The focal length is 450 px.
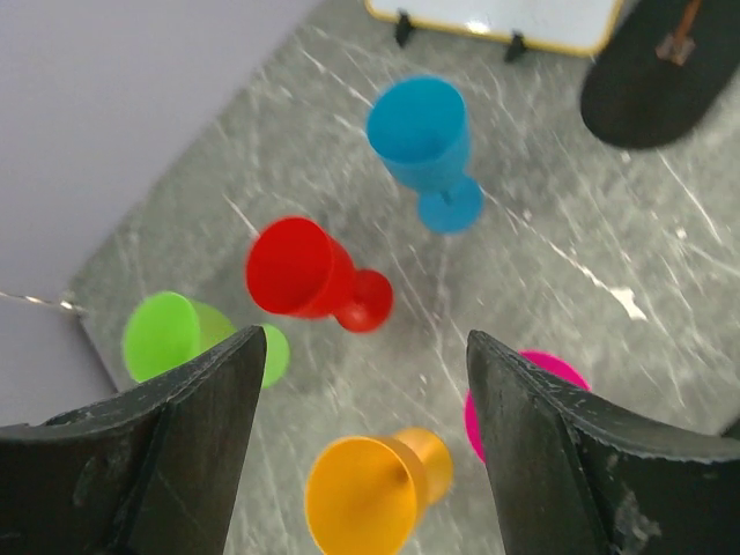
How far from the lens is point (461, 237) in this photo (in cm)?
50.0

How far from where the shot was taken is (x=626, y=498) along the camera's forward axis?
0.187 ft

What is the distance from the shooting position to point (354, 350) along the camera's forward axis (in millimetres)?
511

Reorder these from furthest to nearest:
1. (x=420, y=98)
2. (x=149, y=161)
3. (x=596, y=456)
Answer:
(x=149, y=161) > (x=420, y=98) > (x=596, y=456)

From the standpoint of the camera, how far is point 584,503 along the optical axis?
0.219ft

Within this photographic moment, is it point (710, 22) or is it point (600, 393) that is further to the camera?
point (710, 22)

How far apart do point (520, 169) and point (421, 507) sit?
0.36 metres

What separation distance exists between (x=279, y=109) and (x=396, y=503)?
519mm

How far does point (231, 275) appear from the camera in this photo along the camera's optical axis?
0.59 m

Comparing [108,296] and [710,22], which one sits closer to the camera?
[710,22]

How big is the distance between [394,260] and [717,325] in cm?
31.3

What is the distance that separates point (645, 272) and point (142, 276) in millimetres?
627

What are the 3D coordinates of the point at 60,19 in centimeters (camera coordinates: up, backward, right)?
(27.8, -47.7, -32.8)

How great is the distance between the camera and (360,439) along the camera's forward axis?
32.8 centimetres

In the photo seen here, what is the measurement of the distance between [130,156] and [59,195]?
0.10 m

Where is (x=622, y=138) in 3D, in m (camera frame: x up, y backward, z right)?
(0.145, -0.456, 0.258)

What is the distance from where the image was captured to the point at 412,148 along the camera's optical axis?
438 mm

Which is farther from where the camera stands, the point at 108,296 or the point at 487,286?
the point at 108,296

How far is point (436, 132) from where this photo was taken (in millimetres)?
430

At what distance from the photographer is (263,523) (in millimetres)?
500

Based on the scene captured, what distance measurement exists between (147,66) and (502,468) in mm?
639

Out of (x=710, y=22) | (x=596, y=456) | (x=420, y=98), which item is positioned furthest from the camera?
(x=710, y=22)

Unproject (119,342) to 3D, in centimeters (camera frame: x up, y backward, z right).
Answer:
(-8.7, -63.2, -35.0)
